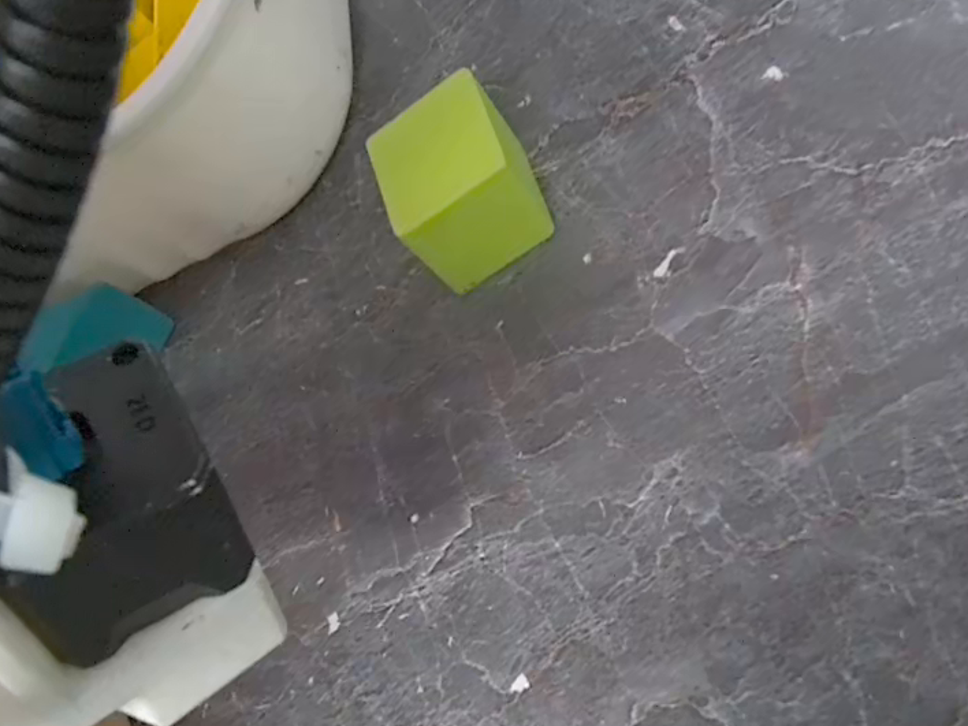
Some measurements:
Operator: For this image, determine the depth of the green block. Report lengths in mm. Digits only.
Robot: 208
Operator: gripper aperture needed for the green block? Report lengths in mm. Digits only.
Robot: 34
